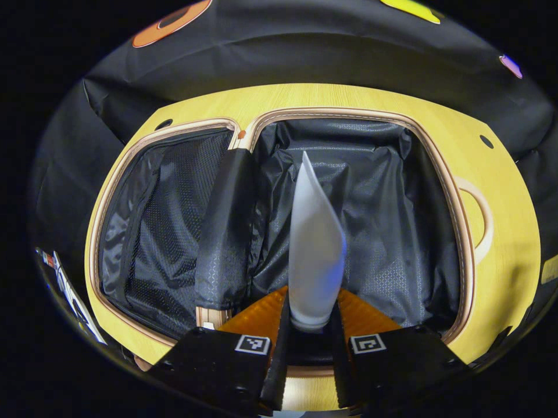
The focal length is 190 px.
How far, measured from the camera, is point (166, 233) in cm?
17.1

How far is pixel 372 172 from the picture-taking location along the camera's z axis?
207 millimetres

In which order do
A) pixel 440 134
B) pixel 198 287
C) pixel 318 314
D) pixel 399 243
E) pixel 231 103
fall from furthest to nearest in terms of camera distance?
pixel 231 103 → pixel 440 134 → pixel 399 243 → pixel 198 287 → pixel 318 314

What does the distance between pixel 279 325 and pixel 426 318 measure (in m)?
0.170

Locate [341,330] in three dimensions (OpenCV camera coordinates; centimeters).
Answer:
(2.9, 7.3, 7.3)

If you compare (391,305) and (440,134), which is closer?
(391,305)

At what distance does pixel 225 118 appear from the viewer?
0.684 ft

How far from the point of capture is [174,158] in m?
0.212

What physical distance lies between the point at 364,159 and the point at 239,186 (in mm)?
165

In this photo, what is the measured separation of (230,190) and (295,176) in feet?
0.305

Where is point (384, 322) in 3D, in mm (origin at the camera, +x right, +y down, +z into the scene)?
(55, 73, 71)

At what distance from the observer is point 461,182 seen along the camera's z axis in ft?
0.628

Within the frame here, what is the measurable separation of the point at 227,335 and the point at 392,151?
283 millimetres

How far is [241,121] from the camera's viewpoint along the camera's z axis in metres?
0.300

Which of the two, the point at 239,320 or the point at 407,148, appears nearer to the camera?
the point at 239,320

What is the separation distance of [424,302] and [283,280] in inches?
6.17

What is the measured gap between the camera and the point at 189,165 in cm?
20.1

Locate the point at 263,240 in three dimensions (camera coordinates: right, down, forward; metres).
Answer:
(-0.016, 0.034, 0.179)

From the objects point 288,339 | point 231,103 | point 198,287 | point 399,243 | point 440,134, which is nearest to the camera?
point 288,339

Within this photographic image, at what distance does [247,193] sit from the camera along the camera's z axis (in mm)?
169

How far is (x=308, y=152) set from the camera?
0.754 feet

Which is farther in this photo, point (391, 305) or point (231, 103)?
point (231, 103)

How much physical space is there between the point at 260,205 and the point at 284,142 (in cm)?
10.9
